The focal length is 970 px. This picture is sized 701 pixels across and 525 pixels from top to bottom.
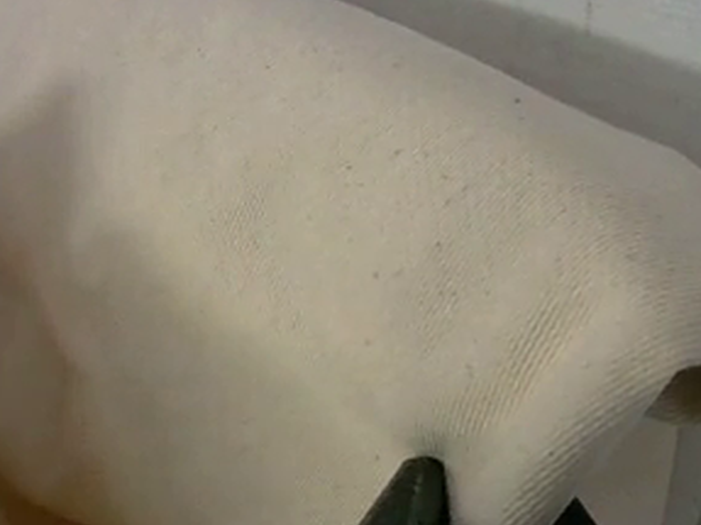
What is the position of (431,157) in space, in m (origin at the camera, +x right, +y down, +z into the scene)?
(0.012, -0.016, 0.147)

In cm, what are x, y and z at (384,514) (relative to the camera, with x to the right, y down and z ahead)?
(0.4, 3.0, 11.3)

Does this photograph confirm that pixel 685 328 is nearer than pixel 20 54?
Yes

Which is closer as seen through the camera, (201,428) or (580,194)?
(580,194)

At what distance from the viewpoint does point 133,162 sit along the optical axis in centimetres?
21.5

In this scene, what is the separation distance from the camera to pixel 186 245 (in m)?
0.20

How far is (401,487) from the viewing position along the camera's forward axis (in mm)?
124

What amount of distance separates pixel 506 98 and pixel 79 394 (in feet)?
0.49

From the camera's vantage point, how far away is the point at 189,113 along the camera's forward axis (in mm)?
198

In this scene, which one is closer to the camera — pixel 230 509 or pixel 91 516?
pixel 230 509

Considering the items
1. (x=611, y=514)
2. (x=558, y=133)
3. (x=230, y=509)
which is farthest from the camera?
(x=230, y=509)

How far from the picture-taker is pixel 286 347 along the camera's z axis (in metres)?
0.17

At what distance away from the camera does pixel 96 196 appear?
230 mm

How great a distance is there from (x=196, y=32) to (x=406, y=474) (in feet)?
0.36

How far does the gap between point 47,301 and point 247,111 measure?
0.10 m

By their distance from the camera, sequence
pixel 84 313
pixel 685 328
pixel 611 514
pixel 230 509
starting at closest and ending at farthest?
pixel 685 328, pixel 611 514, pixel 230 509, pixel 84 313

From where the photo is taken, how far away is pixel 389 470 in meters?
0.15

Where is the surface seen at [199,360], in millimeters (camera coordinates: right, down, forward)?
(-31, 20, 204)

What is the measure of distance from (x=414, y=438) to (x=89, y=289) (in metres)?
0.12

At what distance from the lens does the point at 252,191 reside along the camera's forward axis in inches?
7.09

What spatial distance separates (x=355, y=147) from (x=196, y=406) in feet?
0.25

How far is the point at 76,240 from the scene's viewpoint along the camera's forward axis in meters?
0.24

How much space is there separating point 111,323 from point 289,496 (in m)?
0.07
